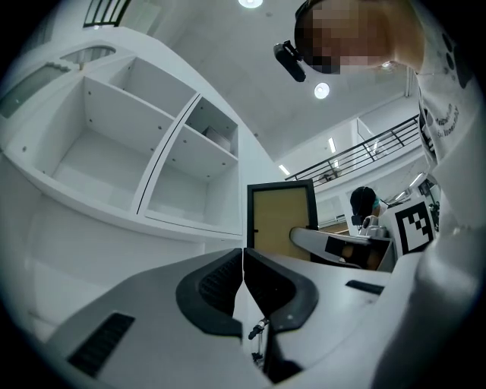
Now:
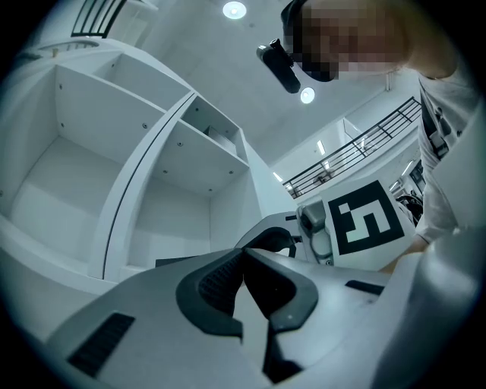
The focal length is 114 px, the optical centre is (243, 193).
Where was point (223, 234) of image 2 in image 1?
[213, 210]
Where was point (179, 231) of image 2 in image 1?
[181, 205]
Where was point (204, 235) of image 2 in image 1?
[200, 210]
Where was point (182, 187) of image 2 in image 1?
[187, 172]
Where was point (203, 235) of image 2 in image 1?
[199, 211]
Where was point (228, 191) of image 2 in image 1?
[221, 179]
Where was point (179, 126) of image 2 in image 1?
[184, 129]
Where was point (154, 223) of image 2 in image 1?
[164, 197]
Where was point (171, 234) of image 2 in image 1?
[175, 206]
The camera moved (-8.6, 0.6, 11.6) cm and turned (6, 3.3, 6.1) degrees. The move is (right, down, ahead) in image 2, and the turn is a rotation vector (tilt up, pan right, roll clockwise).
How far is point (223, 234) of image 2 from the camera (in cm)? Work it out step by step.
In image 1: (213, 210)
Lens distortion: small
Corrected for the turn = (213, 210) rotated by (-6, -3.3, -6.1) degrees = (208, 226)
Disparity in x = 208 - 223 = -15 px
Pixels from centre = 208 - 243 = -35 px
Depth = (focal length * move right - pixels from centre * move ahead) / disparity = (114 * (-8.6) - (-35) * 11.6) / (-15) = (-980.4 - (-406)) / (-15) = -574.4 / (-15) = 38.3 cm
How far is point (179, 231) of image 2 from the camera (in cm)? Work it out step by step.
In image 1: (181, 205)
Lens distortion: too large to triangulate
Depth by eye ~ 35.2 cm
